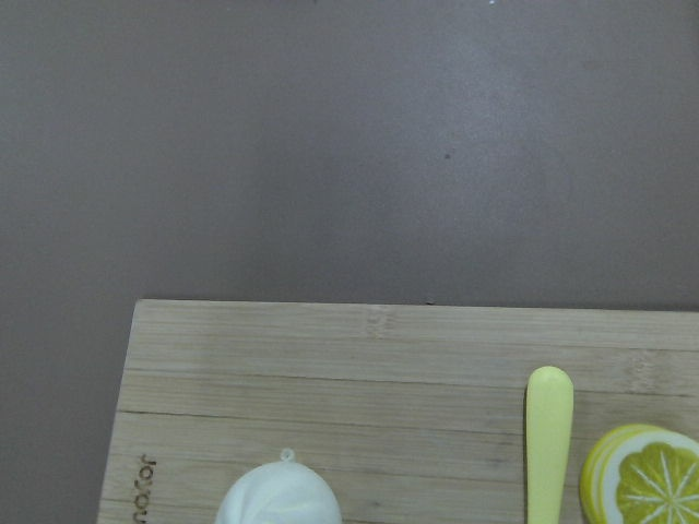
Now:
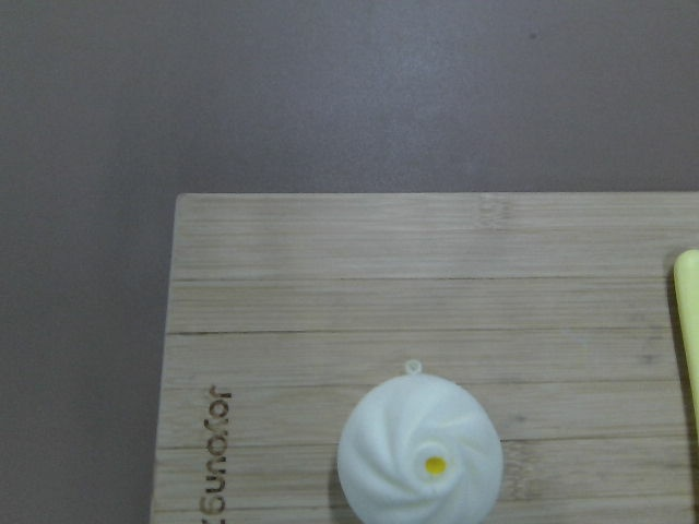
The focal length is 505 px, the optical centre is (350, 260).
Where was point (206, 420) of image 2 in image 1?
[136, 481]
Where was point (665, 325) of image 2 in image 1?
[516, 433]
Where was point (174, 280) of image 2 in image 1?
[126, 368]
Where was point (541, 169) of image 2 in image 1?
[437, 280]
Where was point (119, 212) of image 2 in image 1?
[101, 309]
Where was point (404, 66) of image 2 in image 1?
[331, 187]
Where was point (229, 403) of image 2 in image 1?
[154, 469]
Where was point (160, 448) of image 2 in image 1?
[103, 499]
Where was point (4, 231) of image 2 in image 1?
[23, 321]
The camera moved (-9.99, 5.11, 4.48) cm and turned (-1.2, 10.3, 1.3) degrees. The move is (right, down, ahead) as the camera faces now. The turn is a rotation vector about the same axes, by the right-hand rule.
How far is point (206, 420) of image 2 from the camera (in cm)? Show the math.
In image 1: (136, 481)
Lens distortion: small
Without the rotation = (136, 481) rotated by (1.2, -10.3, -1.3) degrees = (27, 496)
Shift in x = 27 - 206 = -179 px
Pixels from centre = 27 - 350 = -323 px
Depth = (focal length × move right - pixels from centre × move ahead) / shift = (505 × (-9.99) - (-323) × 4.48) / (-179) = (-5044.95 - (-1447.04)) / (-179) = -3597.91 / (-179) = 20.1 cm
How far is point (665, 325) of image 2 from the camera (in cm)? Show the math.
In image 1: (516, 433)
Lens distortion: small
Without the rotation = (516, 433) rotated by (1.2, -10.3, -1.3) degrees = (423, 412)
Shift in x = 423 - 665 = -242 px
Pixels from centre = 423 - 350 = 73 px
Depth = (focal length × move right - pixels from centre × move ahead) / shift = (505 × (-9.99) - 73 × 4.48) / (-242) = (-5044.95 - 327.04) / (-242) = -5371.99 / (-242) = 22.2 cm
